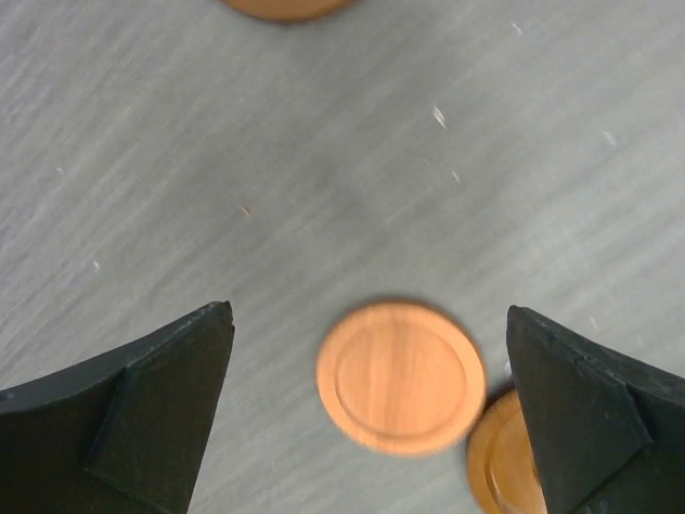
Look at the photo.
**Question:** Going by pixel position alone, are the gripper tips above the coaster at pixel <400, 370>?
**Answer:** Yes.

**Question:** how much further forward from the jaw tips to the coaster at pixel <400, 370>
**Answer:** Close to 0.030 metres.

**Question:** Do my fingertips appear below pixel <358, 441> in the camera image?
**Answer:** No.

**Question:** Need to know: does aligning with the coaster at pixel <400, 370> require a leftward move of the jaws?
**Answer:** no

